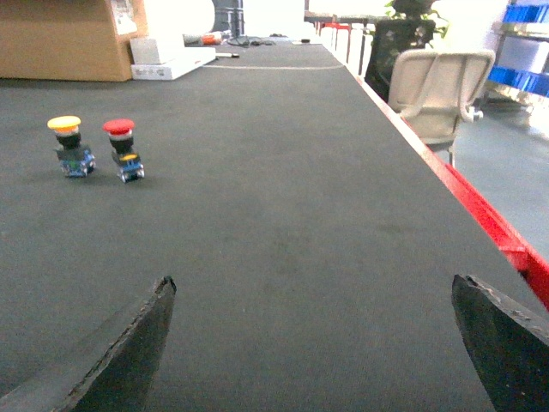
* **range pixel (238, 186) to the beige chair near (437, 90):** 1399 mm.
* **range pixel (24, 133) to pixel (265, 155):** 478 mm.
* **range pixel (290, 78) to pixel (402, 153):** 717 mm.
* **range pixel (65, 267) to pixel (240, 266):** 170 mm.
